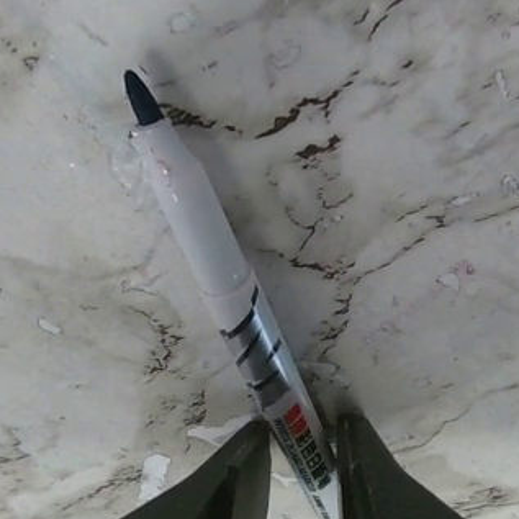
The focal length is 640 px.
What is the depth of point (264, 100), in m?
0.091
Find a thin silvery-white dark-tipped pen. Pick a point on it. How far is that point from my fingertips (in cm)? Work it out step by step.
Where the fingertips would meet: pixel (302, 429), depth ≈ 14.9 cm
Thin silvery-white dark-tipped pen: pixel (205, 234), depth ≈ 10.0 cm
Ahead = object depth − fingertip depth = 10.0 − 14.9 = -4.9 cm
Right of the fingertips ≈ -1.3 cm
Down from the fingertips ≈ -3.6 cm
Total distance = √(ahead² + right² + down²) = √((-4.9)² + (-1.3)² + (-3.6)²) = 6.2 cm
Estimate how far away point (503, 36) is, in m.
0.086
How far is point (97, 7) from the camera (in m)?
0.081
